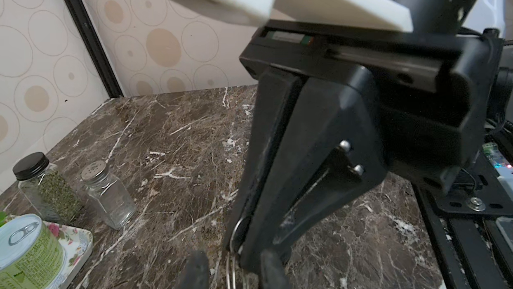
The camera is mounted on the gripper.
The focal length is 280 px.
[request] After giving the photo a quarter turn to the left, is the gripper below or above the green can at (19, 259)?
[reply] above
[request] If only the right half of the picture were kept, would the green can at (19, 259) be cropped out?
[reply] yes
